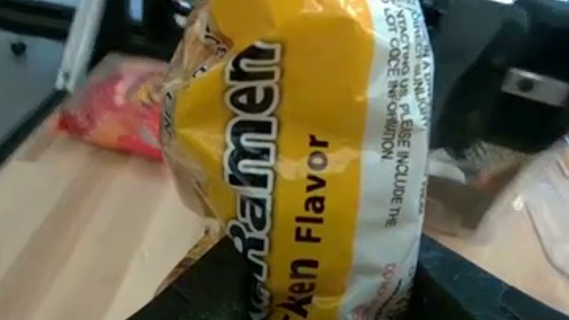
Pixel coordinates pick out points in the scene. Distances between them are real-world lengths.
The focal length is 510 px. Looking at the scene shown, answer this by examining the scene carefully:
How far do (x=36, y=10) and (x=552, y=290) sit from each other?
2.251 feet

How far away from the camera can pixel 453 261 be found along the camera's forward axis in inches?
3.37

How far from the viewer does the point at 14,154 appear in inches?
17.99

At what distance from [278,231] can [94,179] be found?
1.321 feet

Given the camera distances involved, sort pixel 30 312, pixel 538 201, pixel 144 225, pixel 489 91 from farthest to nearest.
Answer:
pixel 538 201
pixel 144 225
pixel 30 312
pixel 489 91

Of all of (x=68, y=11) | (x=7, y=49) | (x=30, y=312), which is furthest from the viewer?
(x=7, y=49)

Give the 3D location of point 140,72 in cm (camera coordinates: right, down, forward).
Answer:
(-15.3, -9.2, 54.2)

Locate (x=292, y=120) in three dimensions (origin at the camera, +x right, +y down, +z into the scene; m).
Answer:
(0.001, -0.006, 0.080)

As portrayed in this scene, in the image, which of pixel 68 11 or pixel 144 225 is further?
pixel 68 11

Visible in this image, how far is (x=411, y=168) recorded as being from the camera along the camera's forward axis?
0.269 feet

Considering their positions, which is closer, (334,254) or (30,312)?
(334,254)

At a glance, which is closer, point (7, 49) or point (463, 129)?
point (463, 129)

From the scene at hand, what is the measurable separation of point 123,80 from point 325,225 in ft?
1.58

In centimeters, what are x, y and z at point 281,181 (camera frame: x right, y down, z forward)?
(0.0, 0.3, 8.1)

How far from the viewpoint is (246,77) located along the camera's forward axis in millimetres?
81

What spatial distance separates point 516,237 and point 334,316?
0.45 m

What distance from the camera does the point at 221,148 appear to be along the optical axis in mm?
85

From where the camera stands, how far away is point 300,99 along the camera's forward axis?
7.9 cm

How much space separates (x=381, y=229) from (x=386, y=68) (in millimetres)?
26

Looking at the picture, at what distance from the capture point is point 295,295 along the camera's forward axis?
0.274 feet

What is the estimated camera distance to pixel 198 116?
0.286 ft

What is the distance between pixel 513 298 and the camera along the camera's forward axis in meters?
0.07
